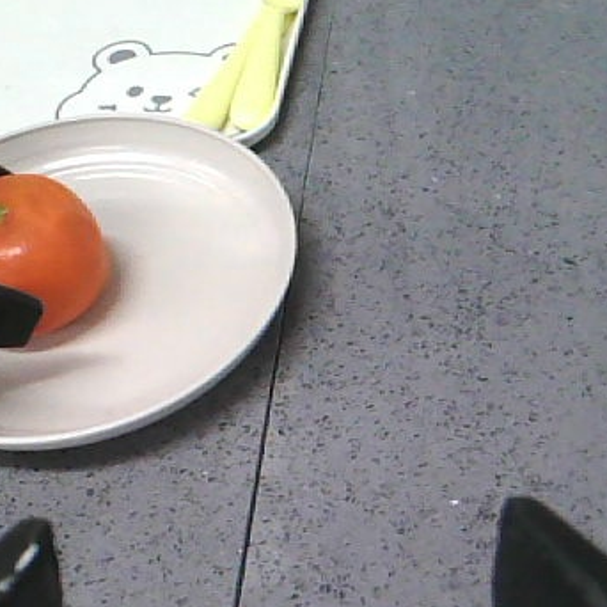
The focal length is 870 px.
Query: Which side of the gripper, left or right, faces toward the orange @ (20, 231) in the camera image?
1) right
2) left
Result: 2) left
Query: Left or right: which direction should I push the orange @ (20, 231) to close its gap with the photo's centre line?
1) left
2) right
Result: 2) right
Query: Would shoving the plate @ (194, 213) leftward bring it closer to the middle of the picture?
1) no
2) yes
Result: 1) no
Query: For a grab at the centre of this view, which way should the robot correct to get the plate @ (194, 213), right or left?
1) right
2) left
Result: 2) left
